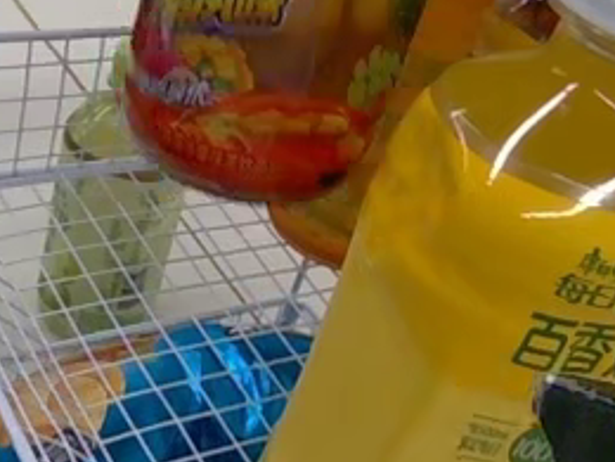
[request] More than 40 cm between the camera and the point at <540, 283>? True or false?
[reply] False
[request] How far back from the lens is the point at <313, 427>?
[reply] It's about 19.8 cm away.
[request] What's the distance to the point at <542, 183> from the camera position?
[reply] I'd say 15.3 cm.
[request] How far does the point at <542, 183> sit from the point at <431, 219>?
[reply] I'd say 1.8 cm.
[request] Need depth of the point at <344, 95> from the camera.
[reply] Depth: 22.3 cm.
